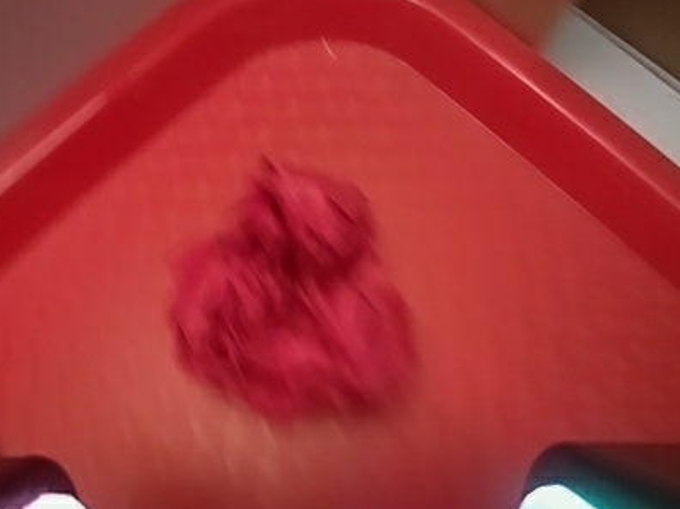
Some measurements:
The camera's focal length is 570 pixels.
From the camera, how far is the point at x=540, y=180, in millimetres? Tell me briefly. The depth of the point at x=540, y=180 is 167 mm.
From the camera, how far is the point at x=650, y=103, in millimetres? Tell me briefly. The depth of the point at x=650, y=103 is 181 mm.
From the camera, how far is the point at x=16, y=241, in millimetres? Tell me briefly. The depth of the point at x=16, y=241 is 147 mm.
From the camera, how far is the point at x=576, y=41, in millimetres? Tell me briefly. The depth of the point at x=576, y=41 is 186 mm.
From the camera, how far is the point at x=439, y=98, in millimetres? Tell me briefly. The depth of the point at x=439, y=98 is 174 mm.
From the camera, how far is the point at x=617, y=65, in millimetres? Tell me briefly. The depth of the point at x=617, y=65 is 185 mm.
